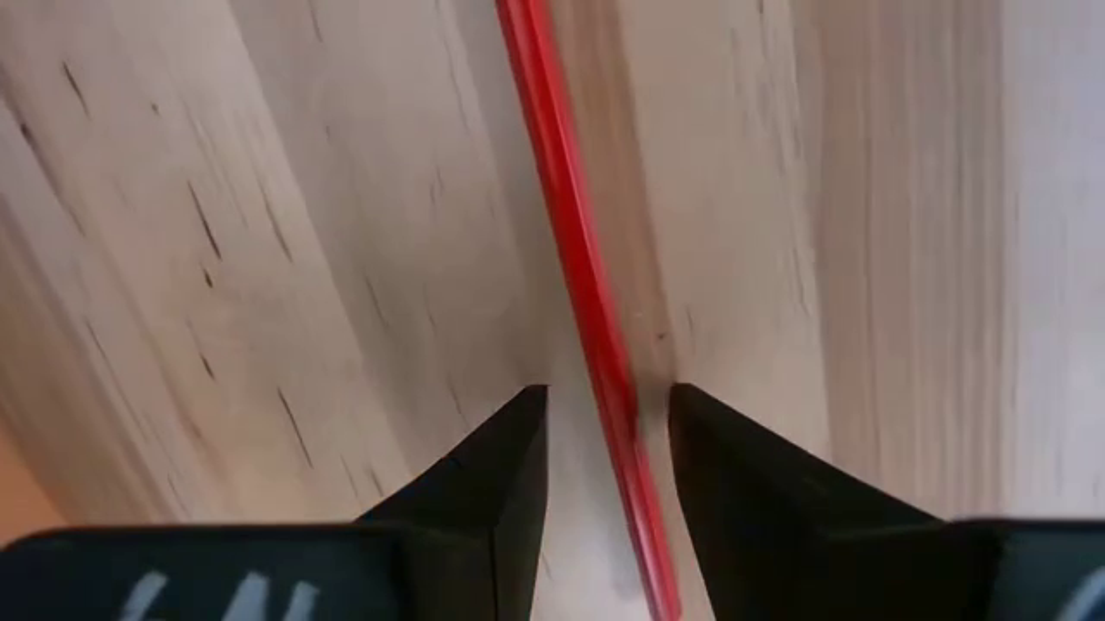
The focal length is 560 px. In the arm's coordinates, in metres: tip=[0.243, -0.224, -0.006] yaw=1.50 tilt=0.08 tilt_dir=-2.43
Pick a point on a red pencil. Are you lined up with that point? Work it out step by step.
Red pencil: pixel (579, 294)
Spot straight below the gripper: (616, 403)
Error right in the picture: about -0.008 m
Error up in the picture: about 0.022 m
Picture right, in the arm's axes = (cos(yaw), sin(yaw)) = (cos(1.50), sin(1.50)) = (0.071, 0.997)
Picture up, in the arm's axes = (-sin(yaw), cos(yaw)) = (-0.997, 0.071)
Move = error right * picture right + error up * picture up = -0.008 * (0.071, 0.997) + 0.022 * (-0.997, 0.071) = (-0.023, -0.006) m
Goal = tip + move = (0.243, -0.224) + (-0.023, -0.006) = (0.220, -0.230) m
Length of the move = sqrt((-0.023)^2 + (-0.006)^2) = 0.024 m
Lined up (within 0.02 m)? 0.024 >= 0.02, so no
